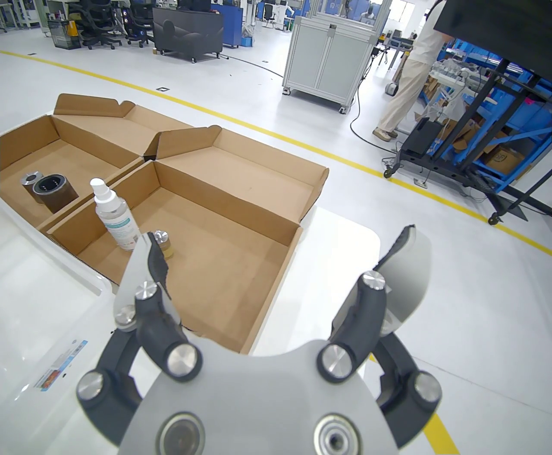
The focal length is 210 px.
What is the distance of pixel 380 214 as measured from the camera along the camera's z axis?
1376 mm

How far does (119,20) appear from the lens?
10.415ft

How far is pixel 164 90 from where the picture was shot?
7.108 feet

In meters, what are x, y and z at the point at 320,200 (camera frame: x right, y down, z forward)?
(0.350, -0.110, 1.379)

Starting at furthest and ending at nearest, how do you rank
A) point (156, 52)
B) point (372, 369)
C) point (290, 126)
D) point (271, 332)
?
point (156, 52) → point (290, 126) → point (372, 369) → point (271, 332)

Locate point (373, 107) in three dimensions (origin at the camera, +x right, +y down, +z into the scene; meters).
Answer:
(1.463, -1.511, 2.754)

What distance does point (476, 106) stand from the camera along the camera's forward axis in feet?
4.13

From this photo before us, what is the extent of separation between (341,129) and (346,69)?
2.008ft

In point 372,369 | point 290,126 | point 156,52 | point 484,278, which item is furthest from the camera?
point 156,52

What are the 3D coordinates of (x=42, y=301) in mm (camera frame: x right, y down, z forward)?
(-331, 127, 280)

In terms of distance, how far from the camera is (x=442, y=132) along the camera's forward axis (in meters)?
1.63

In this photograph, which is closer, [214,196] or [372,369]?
[214,196]

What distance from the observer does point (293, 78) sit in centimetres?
231.7

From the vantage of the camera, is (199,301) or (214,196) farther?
(214,196)

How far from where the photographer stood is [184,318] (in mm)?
294

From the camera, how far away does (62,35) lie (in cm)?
271.2

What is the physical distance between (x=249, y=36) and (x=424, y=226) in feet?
15.34

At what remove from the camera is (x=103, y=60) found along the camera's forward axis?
2.61 metres

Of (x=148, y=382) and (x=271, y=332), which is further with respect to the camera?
(x=271, y=332)

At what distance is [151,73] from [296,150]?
2.20 metres

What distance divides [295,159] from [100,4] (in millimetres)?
4413

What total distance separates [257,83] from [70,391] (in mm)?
3182

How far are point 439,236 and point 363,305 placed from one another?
5.533ft
